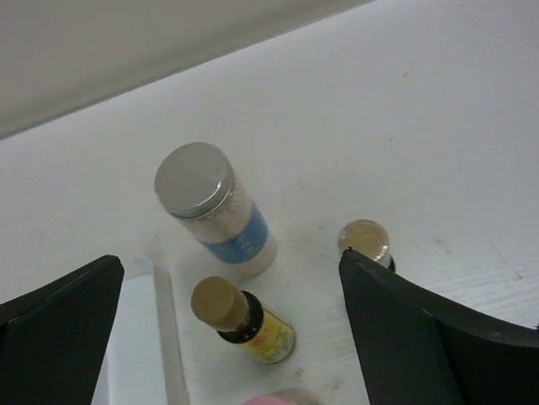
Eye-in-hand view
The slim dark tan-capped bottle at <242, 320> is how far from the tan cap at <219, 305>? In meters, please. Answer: Approx. 0.025 meters
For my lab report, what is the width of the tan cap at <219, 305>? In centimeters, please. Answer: Approx. 3.8 centimeters
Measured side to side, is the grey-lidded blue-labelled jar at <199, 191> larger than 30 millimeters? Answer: Yep
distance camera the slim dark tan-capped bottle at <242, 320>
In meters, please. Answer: Approx. 0.248 meters
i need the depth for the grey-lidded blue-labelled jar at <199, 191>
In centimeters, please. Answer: Approx. 27.5 centimeters
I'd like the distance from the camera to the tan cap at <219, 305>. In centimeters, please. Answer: Approx. 23.3 centimeters
